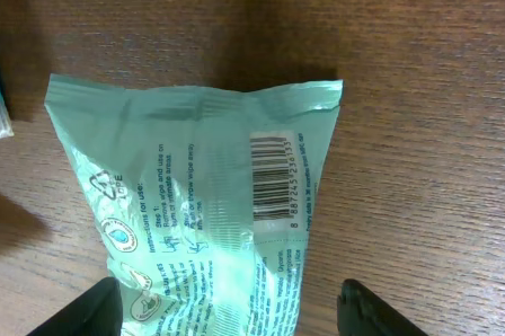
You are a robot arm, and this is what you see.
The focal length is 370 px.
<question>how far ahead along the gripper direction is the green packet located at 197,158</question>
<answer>Something like 0.015 m.</answer>
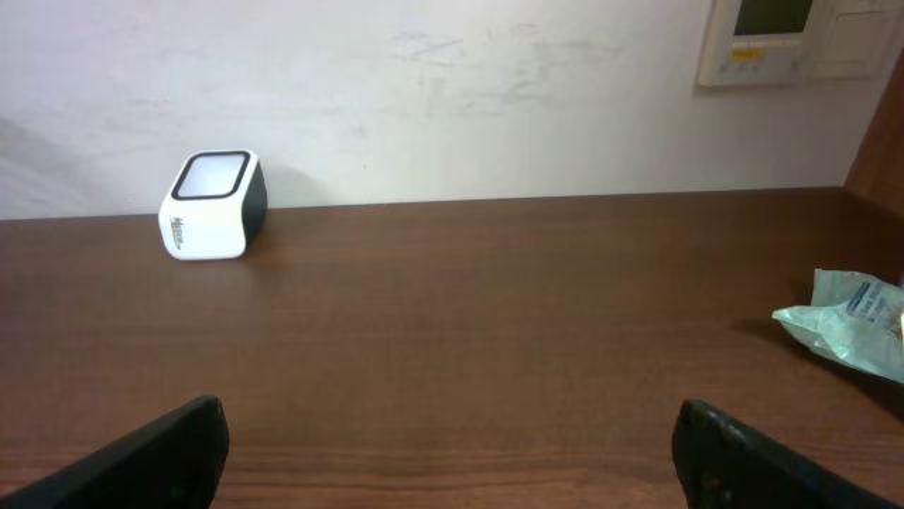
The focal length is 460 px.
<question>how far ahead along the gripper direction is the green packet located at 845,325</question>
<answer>Something like 0.204 m.</answer>
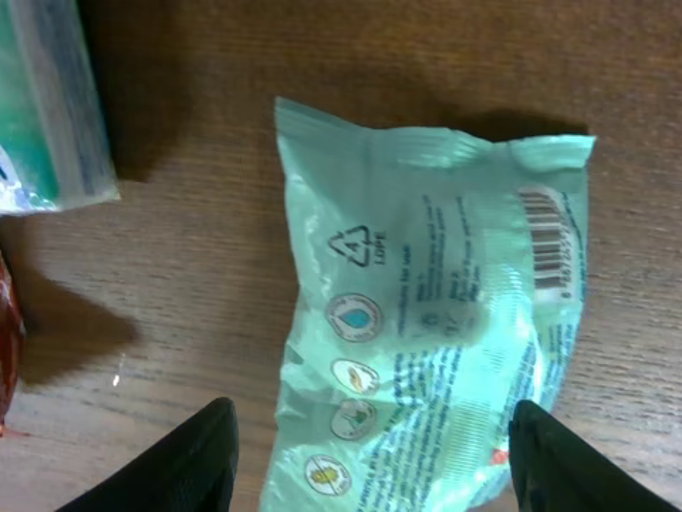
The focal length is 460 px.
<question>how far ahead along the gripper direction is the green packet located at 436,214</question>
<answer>Something like 0.024 m.</answer>
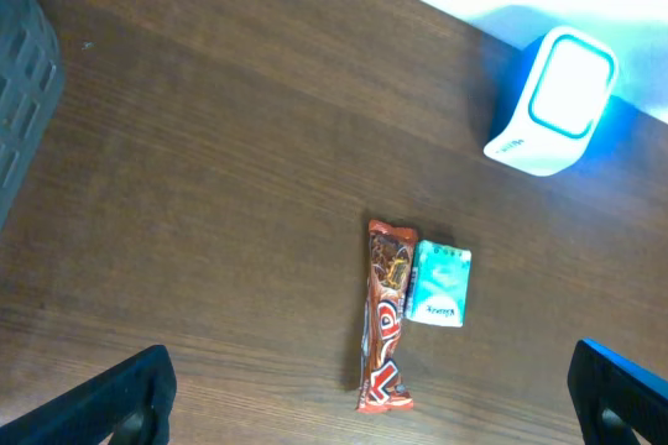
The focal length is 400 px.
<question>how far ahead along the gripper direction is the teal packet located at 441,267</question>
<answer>Something like 0.251 m.</answer>
